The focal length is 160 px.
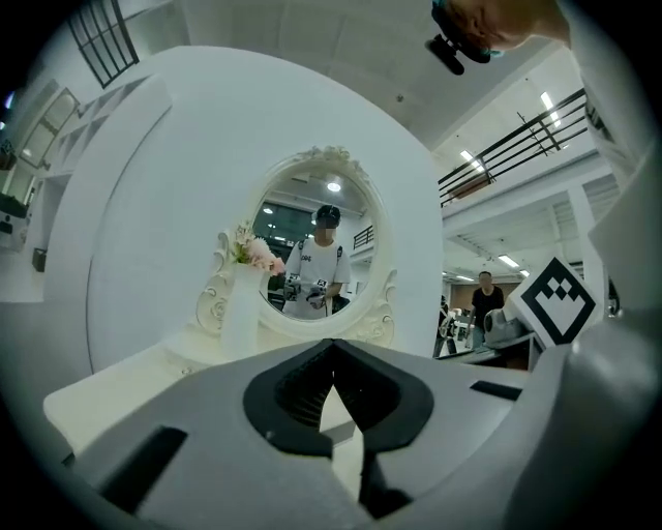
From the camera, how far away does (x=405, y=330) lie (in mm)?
555

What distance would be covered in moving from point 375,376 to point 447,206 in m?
3.529

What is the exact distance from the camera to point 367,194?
56.5cm

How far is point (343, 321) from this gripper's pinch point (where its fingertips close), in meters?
0.397

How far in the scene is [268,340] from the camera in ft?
1.357

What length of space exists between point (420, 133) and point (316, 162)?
4.723 meters

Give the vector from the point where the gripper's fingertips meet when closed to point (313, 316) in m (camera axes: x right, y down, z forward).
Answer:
(-0.063, 0.117, 0.373)

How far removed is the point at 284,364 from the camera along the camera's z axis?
0.235 feet

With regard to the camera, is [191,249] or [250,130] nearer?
[191,249]

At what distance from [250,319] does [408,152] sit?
3.423ft

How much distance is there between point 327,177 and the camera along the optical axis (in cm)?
55.7

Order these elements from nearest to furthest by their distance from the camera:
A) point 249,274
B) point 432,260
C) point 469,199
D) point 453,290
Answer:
point 249,274
point 432,260
point 469,199
point 453,290

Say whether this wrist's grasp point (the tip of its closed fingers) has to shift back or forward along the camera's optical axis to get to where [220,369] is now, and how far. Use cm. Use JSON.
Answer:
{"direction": "back", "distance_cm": 4.9}

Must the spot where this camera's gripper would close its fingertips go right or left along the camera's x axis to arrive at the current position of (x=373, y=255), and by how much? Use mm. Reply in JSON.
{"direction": "right", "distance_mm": 152}

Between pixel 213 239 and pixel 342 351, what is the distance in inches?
19.26

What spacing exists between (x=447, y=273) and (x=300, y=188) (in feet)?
19.770

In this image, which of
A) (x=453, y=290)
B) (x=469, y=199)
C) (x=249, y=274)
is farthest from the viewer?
(x=453, y=290)

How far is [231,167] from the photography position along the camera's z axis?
0.430 meters

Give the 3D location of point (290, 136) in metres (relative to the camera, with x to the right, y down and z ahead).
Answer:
(-0.160, -0.496, 0.498)

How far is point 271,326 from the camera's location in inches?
16.39

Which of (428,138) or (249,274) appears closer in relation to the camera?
(249,274)

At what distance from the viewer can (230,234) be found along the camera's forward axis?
41.2 cm

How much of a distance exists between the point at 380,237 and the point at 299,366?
1.837 feet

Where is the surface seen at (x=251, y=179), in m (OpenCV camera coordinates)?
(-0.262, -0.277, 0.448)

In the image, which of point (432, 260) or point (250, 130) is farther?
point (432, 260)

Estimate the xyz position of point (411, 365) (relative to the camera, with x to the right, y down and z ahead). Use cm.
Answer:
(4.1, 5.3, 6.7)

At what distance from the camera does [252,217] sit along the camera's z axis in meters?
0.458
